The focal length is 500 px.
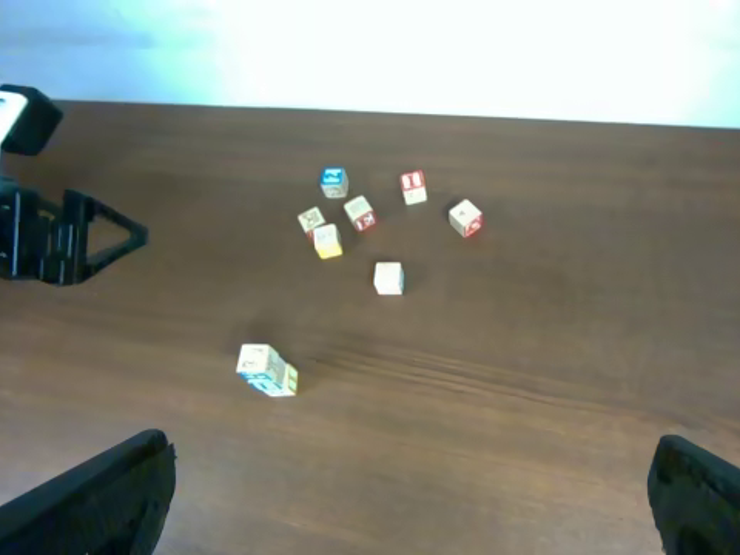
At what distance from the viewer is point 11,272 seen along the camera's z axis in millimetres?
360

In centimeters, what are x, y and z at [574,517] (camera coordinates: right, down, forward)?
(19.9, 23.3, 47.0)

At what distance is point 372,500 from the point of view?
51.9cm

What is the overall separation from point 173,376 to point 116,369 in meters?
0.083

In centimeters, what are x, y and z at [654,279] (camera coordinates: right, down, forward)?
(33.8, 0.3, 56.7)

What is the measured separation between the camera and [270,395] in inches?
23.60

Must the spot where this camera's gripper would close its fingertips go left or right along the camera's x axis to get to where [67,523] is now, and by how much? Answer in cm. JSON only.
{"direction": "left", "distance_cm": 4.8}

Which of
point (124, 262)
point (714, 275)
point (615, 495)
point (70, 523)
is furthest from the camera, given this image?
point (124, 262)

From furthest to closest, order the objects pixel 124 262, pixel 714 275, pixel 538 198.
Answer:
pixel 124 262 → pixel 538 198 → pixel 714 275

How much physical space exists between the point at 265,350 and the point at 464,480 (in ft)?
0.805

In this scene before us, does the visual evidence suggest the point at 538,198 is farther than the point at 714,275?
Yes

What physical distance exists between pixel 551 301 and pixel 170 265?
0.520 m

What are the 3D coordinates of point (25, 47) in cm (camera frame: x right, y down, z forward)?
(-57.4, -38.6, 87.6)

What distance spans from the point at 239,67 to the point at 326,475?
2.001 feet

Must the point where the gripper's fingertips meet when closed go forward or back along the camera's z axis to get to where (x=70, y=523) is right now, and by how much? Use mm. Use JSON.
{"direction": "back", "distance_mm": 24}

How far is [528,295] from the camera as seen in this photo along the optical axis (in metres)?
0.593

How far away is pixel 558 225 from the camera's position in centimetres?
62.9

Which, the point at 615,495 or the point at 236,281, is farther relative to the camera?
the point at 236,281

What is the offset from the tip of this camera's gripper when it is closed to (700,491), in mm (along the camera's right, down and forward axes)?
(45, 0, -19)

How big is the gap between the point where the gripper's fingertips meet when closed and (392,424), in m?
0.475

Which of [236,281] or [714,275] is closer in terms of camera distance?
[714,275]

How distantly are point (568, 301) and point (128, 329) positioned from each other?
567 mm

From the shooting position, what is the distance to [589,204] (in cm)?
63.5

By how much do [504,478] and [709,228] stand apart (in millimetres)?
396

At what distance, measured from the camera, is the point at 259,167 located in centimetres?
79.0

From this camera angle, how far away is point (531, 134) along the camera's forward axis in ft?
2.334

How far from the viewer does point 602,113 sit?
26.63 inches
